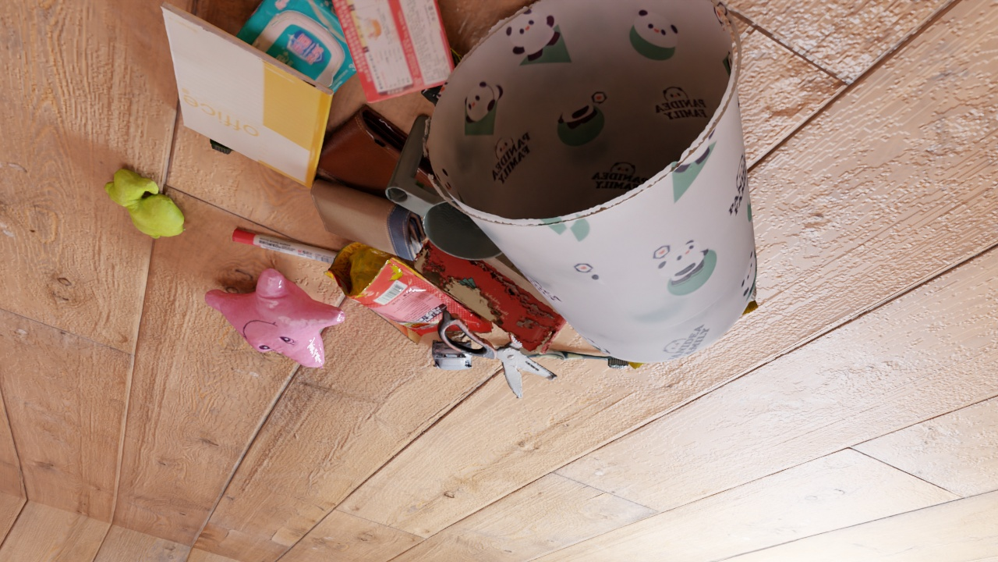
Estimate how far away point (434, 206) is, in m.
0.633
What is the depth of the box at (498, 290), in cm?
75.3
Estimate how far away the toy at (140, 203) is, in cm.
85.1
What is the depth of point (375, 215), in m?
0.751
